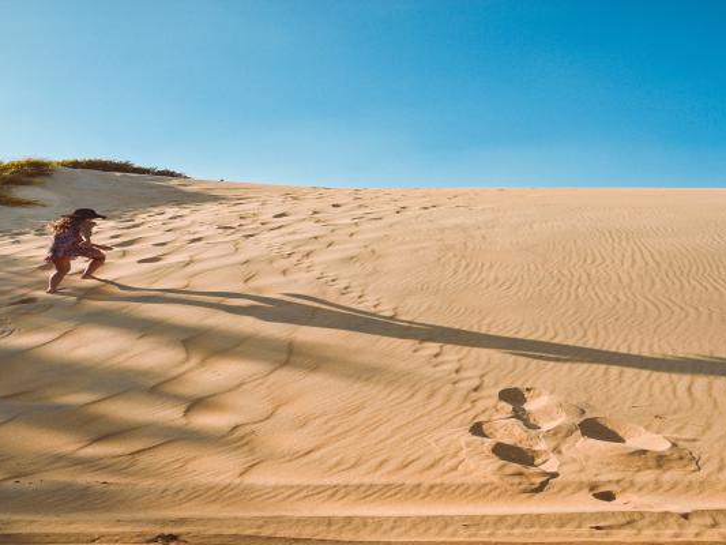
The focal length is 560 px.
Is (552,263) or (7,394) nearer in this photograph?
(7,394)

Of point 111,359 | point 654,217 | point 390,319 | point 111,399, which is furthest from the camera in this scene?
point 654,217

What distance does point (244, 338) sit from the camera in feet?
12.4

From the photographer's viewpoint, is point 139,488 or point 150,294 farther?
point 150,294

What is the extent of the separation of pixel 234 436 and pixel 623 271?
13.4 feet

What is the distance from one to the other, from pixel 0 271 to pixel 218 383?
13.0 ft

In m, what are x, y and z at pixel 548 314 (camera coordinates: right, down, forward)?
(1.38, 0.31, 4.22)

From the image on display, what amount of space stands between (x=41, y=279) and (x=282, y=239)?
2.60 m

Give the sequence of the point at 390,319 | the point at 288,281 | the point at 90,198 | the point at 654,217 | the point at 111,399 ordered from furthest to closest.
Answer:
the point at 90,198, the point at 654,217, the point at 288,281, the point at 390,319, the point at 111,399

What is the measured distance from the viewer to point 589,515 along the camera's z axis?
1879 mm

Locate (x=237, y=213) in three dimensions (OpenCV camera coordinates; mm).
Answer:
(-2077, -982, 9281)

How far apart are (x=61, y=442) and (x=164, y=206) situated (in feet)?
30.2

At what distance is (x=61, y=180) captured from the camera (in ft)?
45.1

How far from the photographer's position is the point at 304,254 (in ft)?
19.8

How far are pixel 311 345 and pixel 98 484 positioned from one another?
171cm

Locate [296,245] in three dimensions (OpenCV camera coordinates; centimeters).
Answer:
(-76, -30, 640)

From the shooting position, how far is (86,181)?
45.5 feet

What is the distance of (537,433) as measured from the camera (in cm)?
251

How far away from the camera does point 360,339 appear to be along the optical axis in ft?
12.3

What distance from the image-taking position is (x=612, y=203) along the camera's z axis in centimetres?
958

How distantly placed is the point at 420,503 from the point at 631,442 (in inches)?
41.5

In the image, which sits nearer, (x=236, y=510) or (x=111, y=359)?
(x=236, y=510)

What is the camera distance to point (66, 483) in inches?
83.3
